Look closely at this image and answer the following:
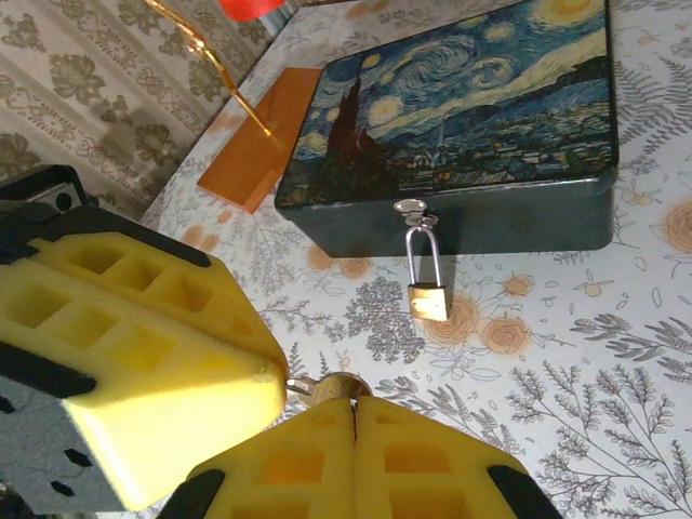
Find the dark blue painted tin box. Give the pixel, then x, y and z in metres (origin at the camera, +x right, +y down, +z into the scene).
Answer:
[476,97], at (0.090, -0.114, 0.297)

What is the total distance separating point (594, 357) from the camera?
0.859 feet

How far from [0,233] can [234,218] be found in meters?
0.426

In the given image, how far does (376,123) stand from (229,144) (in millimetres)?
300

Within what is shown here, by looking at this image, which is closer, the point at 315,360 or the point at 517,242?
the point at 517,242

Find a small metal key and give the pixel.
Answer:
(328, 386)

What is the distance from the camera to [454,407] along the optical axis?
288mm

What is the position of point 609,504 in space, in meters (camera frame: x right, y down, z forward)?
(0.141, 0.132, 0.226)

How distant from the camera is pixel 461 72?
31.6 centimetres

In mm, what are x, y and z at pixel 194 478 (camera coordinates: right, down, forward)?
(-23, 32, 61)

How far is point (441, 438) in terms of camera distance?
0.071m

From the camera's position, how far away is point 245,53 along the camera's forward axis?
76.1 centimetres

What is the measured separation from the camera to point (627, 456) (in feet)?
0.759

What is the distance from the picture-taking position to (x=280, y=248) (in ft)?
1.471

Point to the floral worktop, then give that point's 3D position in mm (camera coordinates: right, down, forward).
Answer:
[606,357], at (159, 61, 259)

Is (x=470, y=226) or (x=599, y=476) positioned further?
(x=470, y=226)

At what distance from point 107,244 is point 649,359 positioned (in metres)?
0.285

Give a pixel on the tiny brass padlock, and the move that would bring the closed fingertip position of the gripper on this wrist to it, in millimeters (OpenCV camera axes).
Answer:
(429, 300), offset (58, -5, 219)

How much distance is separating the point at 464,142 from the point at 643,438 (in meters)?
0.204

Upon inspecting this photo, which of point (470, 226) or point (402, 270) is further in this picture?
point (402, 270)

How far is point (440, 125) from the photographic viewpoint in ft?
0.986
